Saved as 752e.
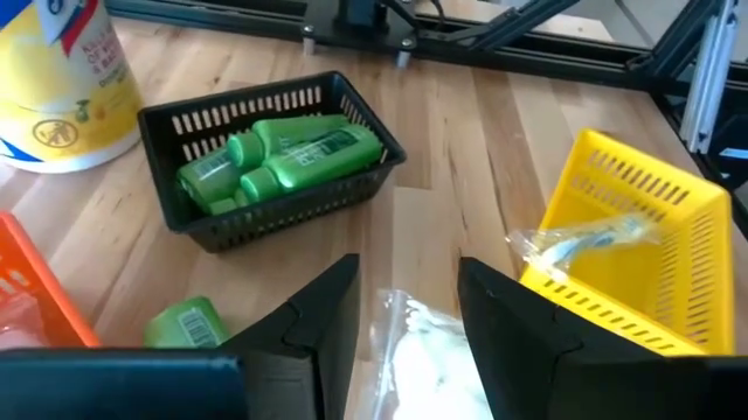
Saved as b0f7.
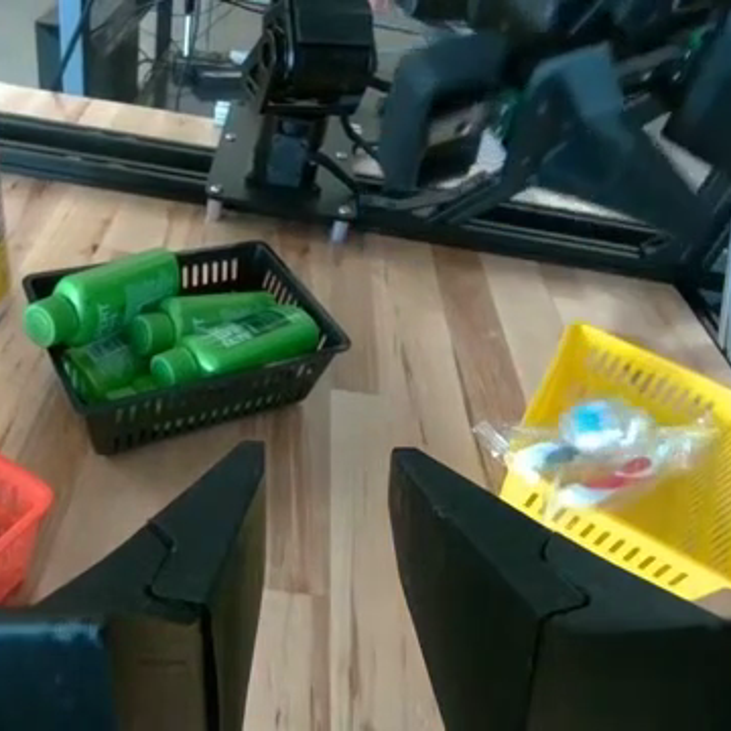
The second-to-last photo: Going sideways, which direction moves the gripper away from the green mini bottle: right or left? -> right
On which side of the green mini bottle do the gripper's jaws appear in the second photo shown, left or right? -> right
